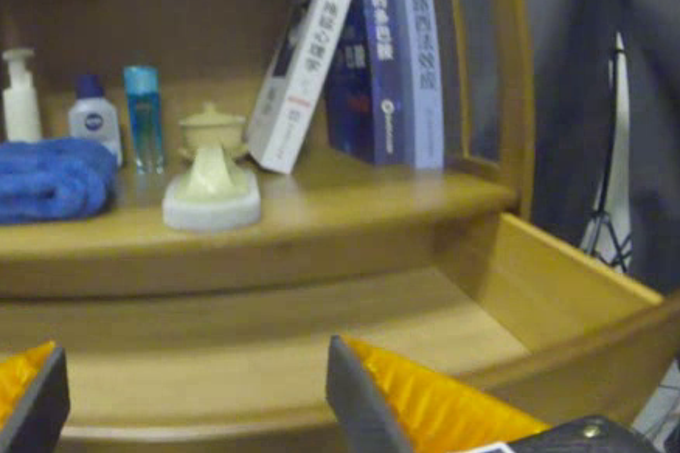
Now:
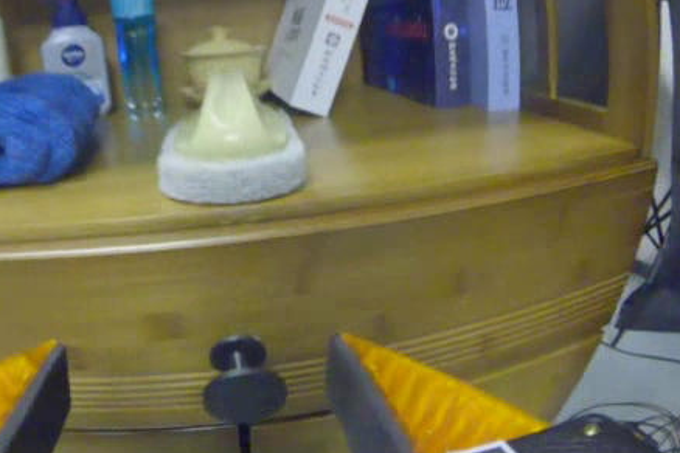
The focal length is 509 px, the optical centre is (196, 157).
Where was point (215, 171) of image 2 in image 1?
[201, 211]
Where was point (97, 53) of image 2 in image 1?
[112, 120]
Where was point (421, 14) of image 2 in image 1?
[365, 92]
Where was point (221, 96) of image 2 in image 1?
[204, 160]
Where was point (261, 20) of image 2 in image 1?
[244, 94]
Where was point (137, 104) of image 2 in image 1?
[143, 162]
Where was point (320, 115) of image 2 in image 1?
[283, 173]
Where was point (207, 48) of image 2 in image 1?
[199, 120]
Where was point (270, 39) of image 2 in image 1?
[251, 111]
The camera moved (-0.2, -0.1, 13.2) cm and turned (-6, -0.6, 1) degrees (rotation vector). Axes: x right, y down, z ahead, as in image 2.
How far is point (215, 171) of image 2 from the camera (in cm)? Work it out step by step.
Same point in image 1: (201, 211)
Lens distortion: too large to triangulate
Depth by eye: about 22.6 cm
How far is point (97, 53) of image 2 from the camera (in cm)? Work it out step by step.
Same point in image 1: (112, 120)
Lens distortion: too large to triangulate
Depth by eye: about 48.7 cm
